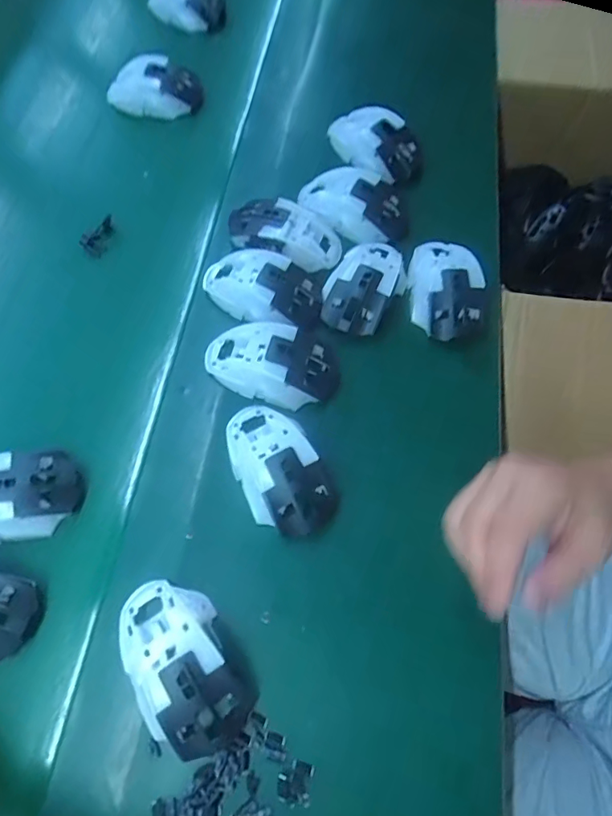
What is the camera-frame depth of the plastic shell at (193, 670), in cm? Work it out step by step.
Edges: (141, 585), (213, 755)
Real size parallel to the image plane ≈ 12.7 cm
Size in pixels = √((213 − 141)² + (755 − 585)²) = 185 px
Focal length ≈ 480 px
Distance = focal length × real size / size in pixels = 480 × 12.7 / 185 = 33.0 cm
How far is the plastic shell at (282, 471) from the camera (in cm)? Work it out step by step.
Edges: (250, 405), (311, 537)
Real size parallel to the image plane ≈ 11.8 cm
Size in pixels = √((311 − 250)² + (537 − 405)²) = 145 px
Distance = focal length × real size / size in pixels = 480 × 11.8 / 145 = 39.1 cm
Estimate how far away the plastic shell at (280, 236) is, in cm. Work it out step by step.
Edges: (230, 213), (342, 253)
Real size parallel to the image plane ≈ 12.1 cm
Size in pixels = √((342 − 230)² + (253 − 213)²) = 119 px
Distance = focal length × real size / size in pixels = 480 × 12.1 / 119 = 48.8 cm
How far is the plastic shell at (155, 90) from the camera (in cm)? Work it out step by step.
Edges: (106, 93), (203, 92)
Real size parallel to the image plane ≈ 12.5 cm
Size in pixels = √((203 − 106)² + (93 − 92)²) = 97 px
Distance = focal length × real size / size in pixels = 480 × 12.5 / 97 = 61.9 cm
